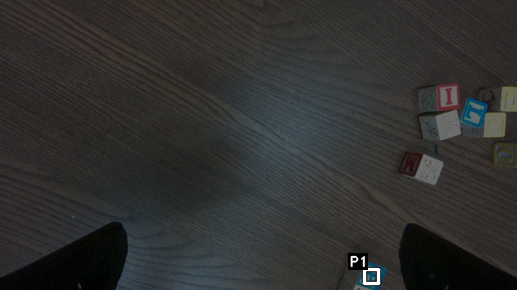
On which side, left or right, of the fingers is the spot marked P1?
right

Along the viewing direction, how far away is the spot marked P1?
309 mm

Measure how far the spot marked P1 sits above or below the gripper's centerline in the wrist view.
down 204 mm

